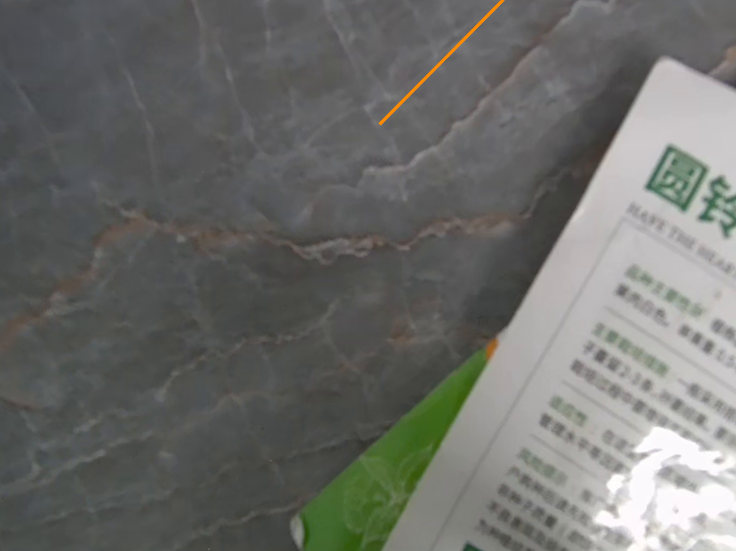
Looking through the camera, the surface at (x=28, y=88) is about 0.102 metres away.
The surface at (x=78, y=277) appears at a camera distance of 0.100 metres.
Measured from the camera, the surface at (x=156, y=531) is 0.093 metres away.
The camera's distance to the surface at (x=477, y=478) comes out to 0.081 metres.
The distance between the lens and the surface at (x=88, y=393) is 0.096 metres.
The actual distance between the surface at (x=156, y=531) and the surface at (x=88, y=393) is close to 0.025 metres.
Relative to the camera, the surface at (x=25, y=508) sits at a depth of 0.095 metres.
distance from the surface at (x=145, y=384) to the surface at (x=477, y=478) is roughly 0.059 metres
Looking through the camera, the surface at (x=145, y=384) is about 0.096 metres away.
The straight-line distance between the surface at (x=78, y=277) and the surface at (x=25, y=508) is 0.037 metres.
